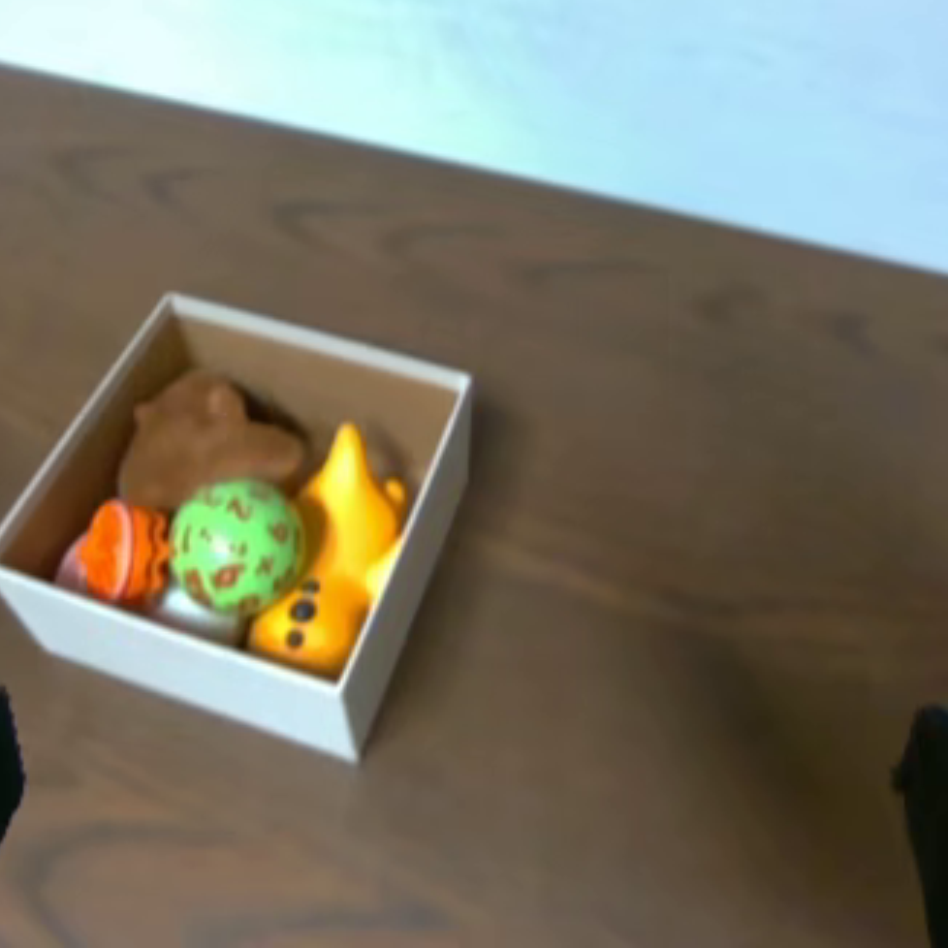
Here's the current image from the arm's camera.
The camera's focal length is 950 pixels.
would the green ball @ [237, 530] be more than 10 cm across
[A] No
[B] Yes
A

What is the depth value of the yellow toy @ [353, 510]?
[A] 77.5 cm
[B] 49.8 cm
[C] 20.6 cm
[D] 32.1 cm
B

Which object lies further away from the lens, the green ball @ [237, 530] or the box @ [332, 379]?
[A] the green ball
[B] the box
B

